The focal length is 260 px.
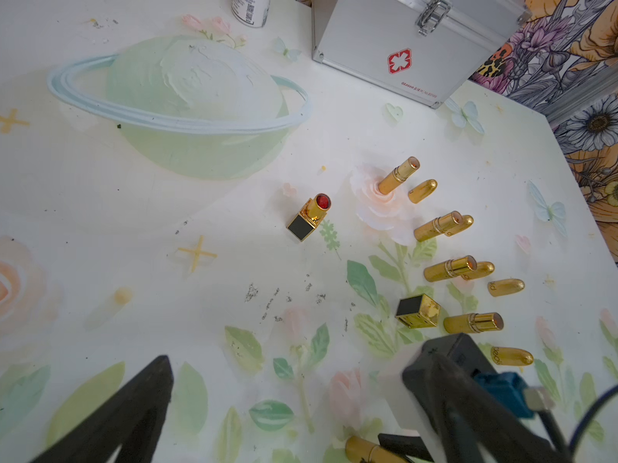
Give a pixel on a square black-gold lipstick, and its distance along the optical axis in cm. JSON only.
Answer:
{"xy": [311, 216], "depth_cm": 25.0}

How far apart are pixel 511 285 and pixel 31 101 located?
0.564 m

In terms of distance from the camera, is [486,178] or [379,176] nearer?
[379,176]

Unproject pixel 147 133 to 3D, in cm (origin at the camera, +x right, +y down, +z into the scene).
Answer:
(-16.4, -9.3, 25.8)

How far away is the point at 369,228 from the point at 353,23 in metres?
0.267

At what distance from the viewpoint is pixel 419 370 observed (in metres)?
0.126

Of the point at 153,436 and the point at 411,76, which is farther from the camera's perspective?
the point at 411,76

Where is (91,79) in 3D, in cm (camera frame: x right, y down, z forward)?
(-22.1, -14.5, 25.4)

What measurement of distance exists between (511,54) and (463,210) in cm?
43.7

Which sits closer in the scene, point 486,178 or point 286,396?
point 286,396

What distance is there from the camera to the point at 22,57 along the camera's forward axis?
23.5 cm

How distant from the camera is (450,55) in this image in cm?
39.6

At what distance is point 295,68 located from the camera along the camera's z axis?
378 millimetres

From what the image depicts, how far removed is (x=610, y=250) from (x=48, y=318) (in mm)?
970

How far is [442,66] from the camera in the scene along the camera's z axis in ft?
1.349

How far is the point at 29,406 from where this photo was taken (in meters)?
0.167

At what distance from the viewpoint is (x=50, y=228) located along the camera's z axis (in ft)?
0.659

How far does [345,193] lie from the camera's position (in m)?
0.334
